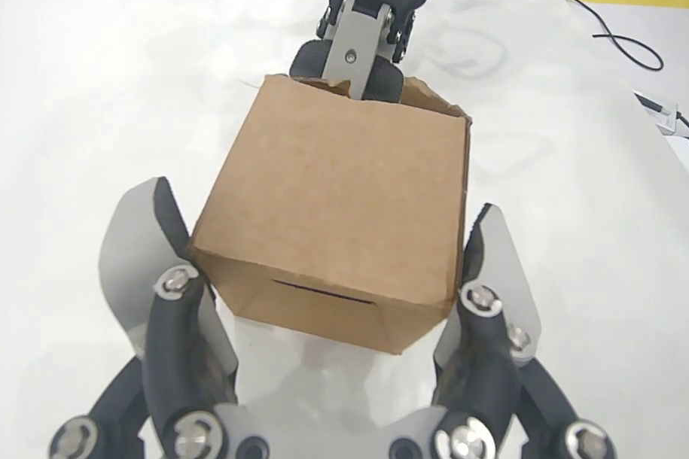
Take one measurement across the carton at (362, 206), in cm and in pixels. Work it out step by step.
Physical size: about 7.7 cm
Opposite edges: (220, 172), (463, 231)
Size in pixels = sqrt((463 - 220)^2 + (231 - 172)^2) = 250 px
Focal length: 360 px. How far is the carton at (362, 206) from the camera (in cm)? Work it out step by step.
Distance = focal length * physical size / size in pixels = 360 * 7.7 / 250 = 11.1 cm
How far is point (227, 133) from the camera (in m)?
0.231
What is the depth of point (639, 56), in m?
1.252
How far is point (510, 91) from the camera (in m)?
0.270
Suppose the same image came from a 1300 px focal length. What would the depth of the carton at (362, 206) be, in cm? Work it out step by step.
Distance = focal length * physical size / size in pixels = 1300 * 7.7 / 250 = 40.0 cm
